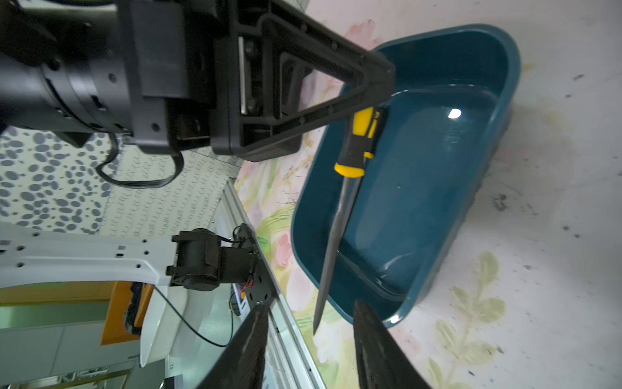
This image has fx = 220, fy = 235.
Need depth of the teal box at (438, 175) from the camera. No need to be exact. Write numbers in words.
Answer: twenty-two centimetres
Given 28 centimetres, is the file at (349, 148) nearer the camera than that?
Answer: yes
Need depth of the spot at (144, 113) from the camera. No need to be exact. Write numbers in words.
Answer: eight centimetres
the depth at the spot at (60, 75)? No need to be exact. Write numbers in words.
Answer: ten centimetres
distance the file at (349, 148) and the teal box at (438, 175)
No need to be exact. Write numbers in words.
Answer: fifteen centimetres
